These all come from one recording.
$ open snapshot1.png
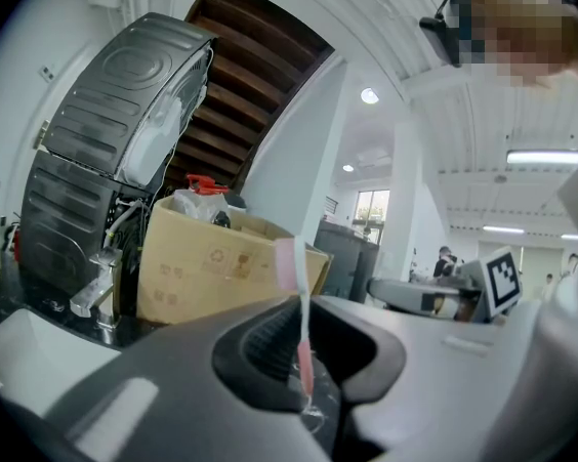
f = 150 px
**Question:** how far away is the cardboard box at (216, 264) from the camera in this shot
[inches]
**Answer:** ~13.8 inches

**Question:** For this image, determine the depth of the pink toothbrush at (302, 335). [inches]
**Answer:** ~4.1 inches

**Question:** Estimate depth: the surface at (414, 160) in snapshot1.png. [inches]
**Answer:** ~42.3 inches

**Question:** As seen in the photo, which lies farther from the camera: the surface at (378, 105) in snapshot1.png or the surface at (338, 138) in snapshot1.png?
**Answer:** the surface at (378, 105) in snapshot1.png

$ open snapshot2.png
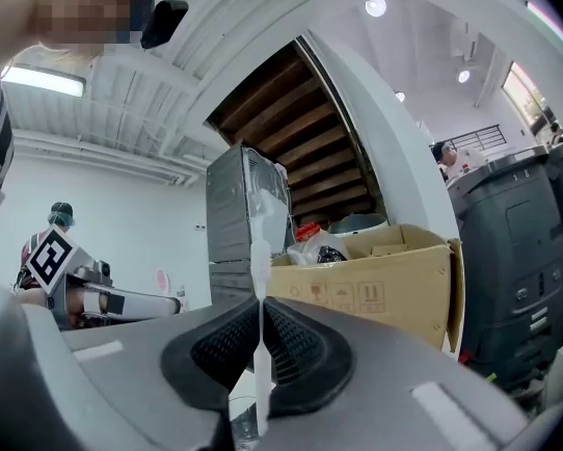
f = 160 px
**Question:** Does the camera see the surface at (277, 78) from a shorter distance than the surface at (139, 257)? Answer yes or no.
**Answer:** yes

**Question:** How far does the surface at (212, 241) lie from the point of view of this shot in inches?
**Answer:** ~44.6 inches

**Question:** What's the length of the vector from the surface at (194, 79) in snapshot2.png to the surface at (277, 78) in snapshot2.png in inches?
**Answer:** ~33.2 inches

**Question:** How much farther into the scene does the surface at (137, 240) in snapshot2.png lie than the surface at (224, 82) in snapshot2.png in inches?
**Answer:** ~25.7 inches

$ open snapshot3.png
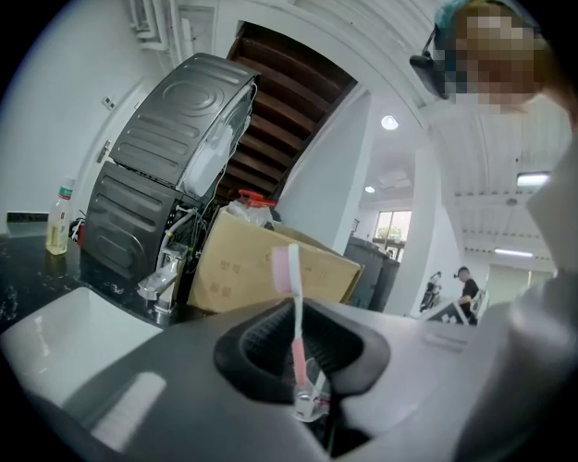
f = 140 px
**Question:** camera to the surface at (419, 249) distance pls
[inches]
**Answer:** ~37.4 inches

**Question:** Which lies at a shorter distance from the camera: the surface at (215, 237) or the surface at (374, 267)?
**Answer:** the surface at (215, 237)

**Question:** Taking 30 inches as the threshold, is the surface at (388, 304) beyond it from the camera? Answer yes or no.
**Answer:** yes

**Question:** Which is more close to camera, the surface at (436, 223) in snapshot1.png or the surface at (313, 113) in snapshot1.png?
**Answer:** the surface at (313, 113) in snapshot1.png

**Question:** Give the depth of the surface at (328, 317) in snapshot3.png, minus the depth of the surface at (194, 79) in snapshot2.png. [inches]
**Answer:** -38.8 inches

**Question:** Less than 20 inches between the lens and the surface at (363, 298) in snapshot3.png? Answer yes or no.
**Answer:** no

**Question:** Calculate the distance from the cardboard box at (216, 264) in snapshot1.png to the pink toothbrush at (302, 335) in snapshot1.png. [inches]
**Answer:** ~12.0 inches

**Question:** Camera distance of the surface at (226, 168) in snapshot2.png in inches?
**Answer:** ~42.9 inches

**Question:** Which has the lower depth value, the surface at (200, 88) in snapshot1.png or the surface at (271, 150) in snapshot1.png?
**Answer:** the surface at (200, 88) in snapshot1.png

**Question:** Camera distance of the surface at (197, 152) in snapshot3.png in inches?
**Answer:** ~21.3 inches

